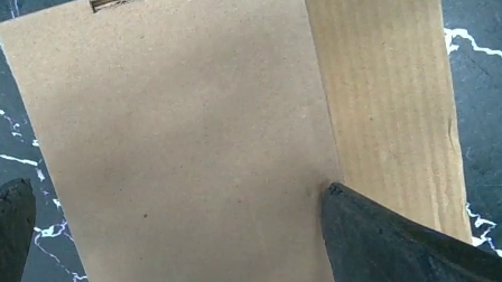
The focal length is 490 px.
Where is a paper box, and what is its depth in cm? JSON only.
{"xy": [233, 83], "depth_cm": 14.3}
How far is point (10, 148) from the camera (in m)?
0.213
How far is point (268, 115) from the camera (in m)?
0.145
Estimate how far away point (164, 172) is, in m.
0.153
